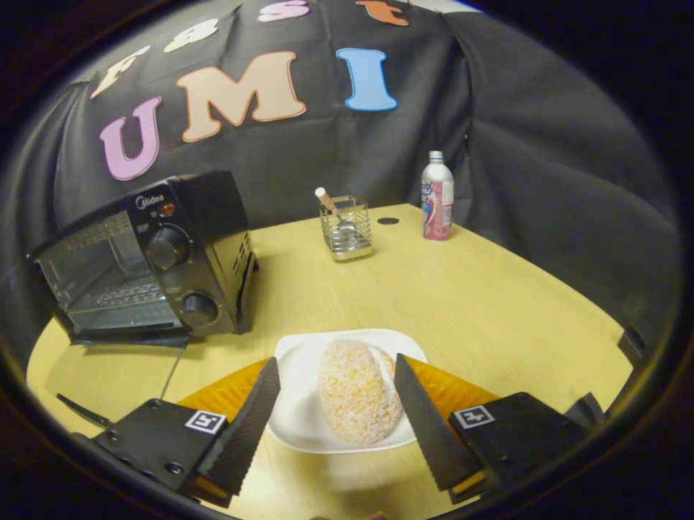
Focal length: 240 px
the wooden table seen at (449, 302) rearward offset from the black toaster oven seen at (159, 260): 0.120 meters
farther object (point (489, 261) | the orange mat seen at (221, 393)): Point (489, 261)
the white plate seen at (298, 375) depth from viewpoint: 0.180 meters
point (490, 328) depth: 0.214 meters
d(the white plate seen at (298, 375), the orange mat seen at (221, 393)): 0.107 meters
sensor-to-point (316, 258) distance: 0.429 meters
